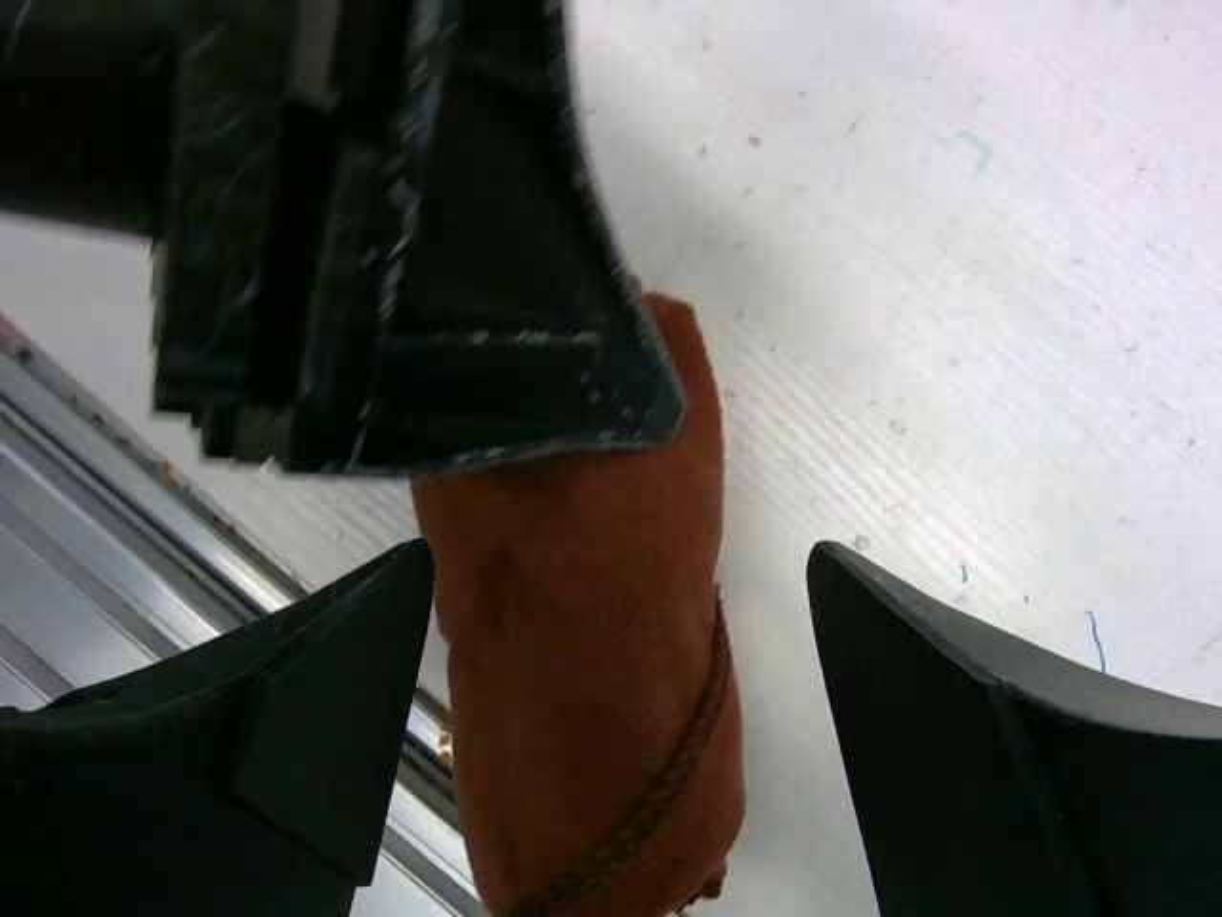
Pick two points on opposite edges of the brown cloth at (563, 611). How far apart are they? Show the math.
Actual span ≈ 6.3 cm
Opposite edges: (440, 620), (716, 602)
Span in the image = √((716 - 440)² + (620 - 602)²) = 277 px
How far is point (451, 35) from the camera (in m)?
0.086
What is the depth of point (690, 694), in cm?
16.1
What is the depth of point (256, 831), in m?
0.079
